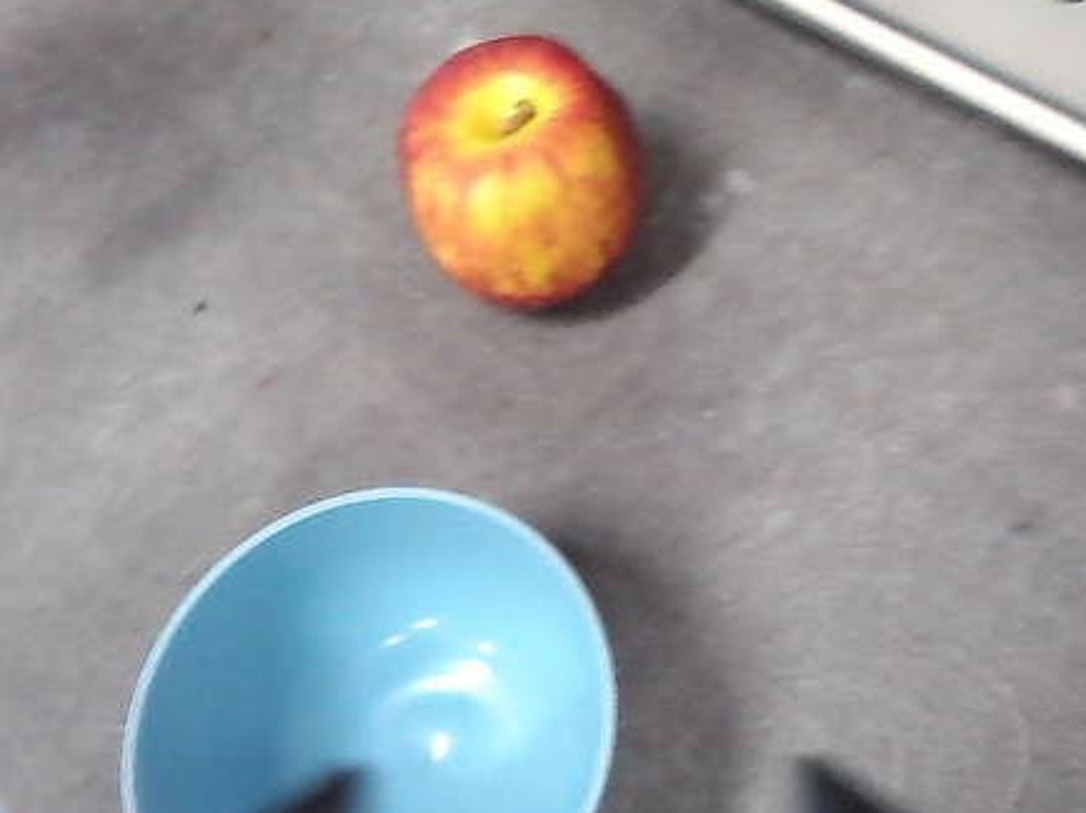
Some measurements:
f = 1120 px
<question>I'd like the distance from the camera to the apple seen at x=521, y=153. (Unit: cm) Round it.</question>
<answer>About 31 centimetres.</answer>
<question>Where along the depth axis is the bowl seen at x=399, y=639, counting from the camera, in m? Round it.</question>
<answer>About 0.32 metres.</answer>
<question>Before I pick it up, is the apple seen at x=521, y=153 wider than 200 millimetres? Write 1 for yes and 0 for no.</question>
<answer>0</answer>
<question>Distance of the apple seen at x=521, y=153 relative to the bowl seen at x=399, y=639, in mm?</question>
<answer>About 140 millimetres.</answer>
